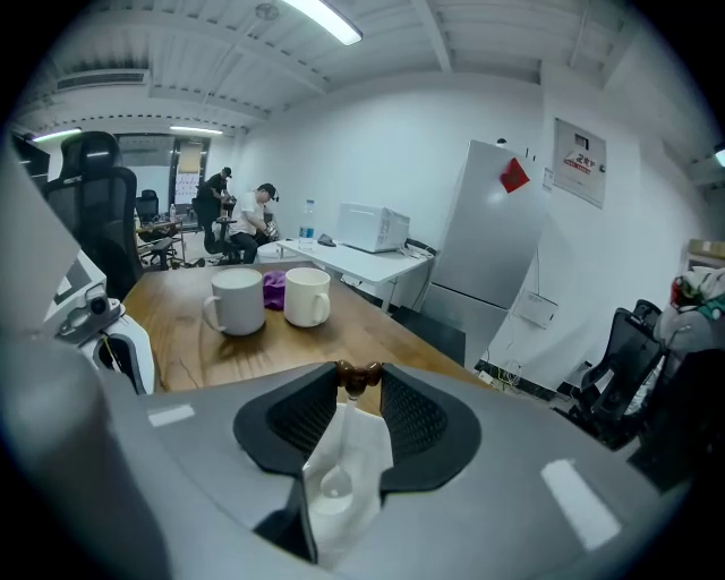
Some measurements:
Where in the image can you see a spoon?
Answer: (357, 377)
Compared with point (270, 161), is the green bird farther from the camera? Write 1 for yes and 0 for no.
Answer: green bird not visible
